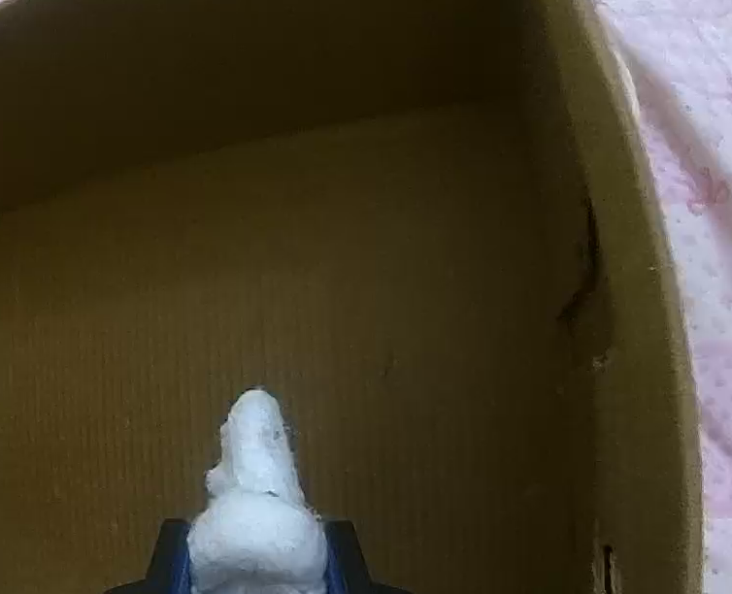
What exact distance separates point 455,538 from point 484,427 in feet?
0.113

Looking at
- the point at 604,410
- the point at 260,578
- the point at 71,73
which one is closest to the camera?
the point at 260,578

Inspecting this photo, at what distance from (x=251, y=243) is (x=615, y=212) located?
0.137 m

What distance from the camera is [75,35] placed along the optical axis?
14.0 cm

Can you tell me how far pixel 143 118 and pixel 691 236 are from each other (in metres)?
0.218

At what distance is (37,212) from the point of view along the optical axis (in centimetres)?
23.3

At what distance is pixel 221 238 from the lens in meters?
0.210

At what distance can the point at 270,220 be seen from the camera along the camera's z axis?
0.207 metres

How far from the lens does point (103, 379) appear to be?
20.6cm

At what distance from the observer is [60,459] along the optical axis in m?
0.201

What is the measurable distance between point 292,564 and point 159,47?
141 mm

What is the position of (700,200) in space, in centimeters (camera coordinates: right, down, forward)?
(14.8, -4.7, 23.3)

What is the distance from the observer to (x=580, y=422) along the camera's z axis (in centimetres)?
15.4

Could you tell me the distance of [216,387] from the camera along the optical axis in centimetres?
19.6

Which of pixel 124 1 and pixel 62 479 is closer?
pixel 124 1

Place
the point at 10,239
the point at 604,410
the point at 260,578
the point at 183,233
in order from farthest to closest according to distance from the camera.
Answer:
1. the point at 10,239
2. the point at 183,233
3. the point at 604,410
4. the point at 260,578

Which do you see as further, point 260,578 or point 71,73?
point 71,73

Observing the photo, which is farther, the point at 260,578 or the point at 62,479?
the point at 62,479

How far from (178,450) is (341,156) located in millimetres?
117

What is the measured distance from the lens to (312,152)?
0.210 meters

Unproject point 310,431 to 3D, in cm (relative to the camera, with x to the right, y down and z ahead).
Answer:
(-1.7, 4.3, 18.6)

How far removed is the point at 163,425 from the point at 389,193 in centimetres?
11.2

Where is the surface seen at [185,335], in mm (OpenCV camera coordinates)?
(-63, 13, 203)
